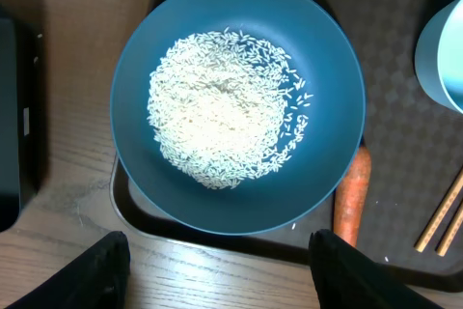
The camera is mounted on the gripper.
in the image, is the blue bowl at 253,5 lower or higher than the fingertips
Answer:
Higher.
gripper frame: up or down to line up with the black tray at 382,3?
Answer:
Up.
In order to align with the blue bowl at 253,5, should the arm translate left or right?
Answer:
Right.
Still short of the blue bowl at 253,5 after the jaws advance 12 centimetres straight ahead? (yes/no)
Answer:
Yes.
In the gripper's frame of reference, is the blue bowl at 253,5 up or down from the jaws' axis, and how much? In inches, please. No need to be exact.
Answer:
2 inches up.
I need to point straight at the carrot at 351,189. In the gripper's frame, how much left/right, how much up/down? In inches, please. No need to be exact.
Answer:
5 inches to the right, then 4 inches down.
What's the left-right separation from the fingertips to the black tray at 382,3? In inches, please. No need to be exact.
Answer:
6 inches to the right.
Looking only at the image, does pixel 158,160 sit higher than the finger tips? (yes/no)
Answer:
Yes.
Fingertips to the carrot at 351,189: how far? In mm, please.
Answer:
Around 232 millimetres.
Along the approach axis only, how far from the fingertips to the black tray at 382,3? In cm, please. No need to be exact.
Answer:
Around 24 centimetres.
